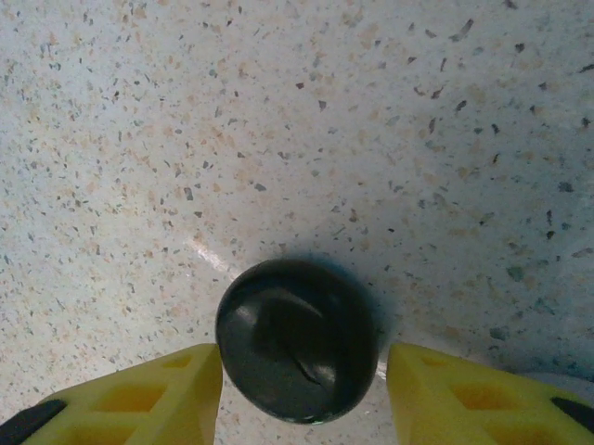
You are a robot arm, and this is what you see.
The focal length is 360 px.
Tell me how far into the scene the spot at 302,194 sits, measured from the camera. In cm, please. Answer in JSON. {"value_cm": 10.8}
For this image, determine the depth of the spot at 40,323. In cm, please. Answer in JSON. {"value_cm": 18.0}
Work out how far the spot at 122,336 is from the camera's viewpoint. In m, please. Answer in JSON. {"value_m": 0.156}
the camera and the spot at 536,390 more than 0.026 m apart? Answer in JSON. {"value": true}
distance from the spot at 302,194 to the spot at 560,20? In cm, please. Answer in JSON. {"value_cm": 7.1}
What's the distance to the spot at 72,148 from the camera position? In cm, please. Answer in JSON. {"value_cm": 14.3}
